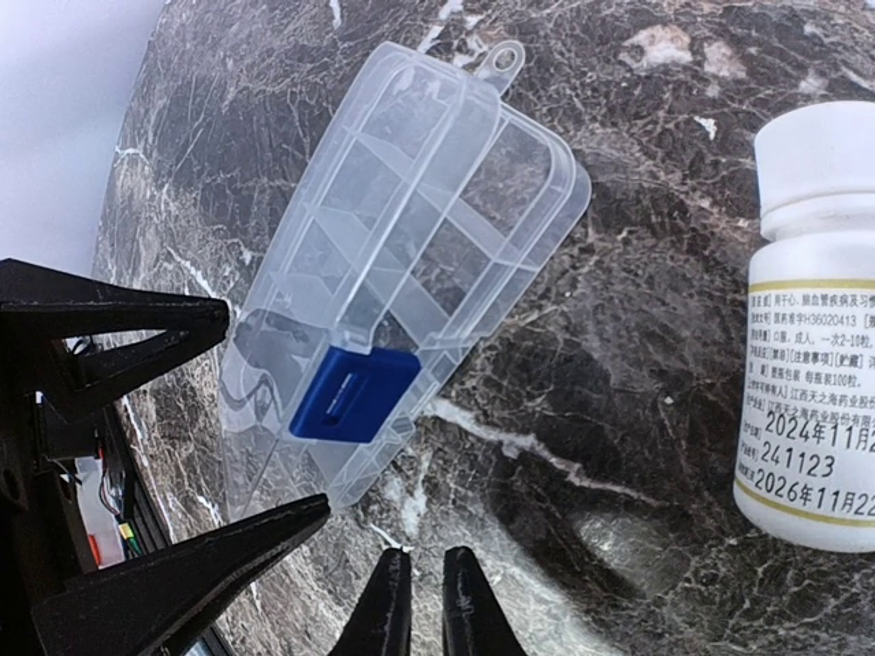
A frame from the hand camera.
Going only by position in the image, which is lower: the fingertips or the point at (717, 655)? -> The point at (717, 655).
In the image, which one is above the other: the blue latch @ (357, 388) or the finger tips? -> The blue latch @ (357, 388).
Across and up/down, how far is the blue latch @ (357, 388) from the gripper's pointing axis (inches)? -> Left by 0.5 in, up by 1.5 in.
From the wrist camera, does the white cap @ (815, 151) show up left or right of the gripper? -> Right.
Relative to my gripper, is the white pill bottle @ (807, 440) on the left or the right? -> Right.
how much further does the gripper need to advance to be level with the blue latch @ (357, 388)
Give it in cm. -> 1.6 cm.
